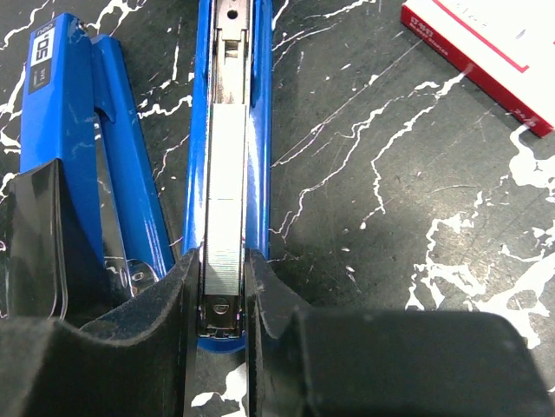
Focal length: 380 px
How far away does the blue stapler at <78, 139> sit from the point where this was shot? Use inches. approximately 6 inches
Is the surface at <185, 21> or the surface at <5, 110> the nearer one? the surface at <185, 21>
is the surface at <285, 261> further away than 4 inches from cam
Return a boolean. true
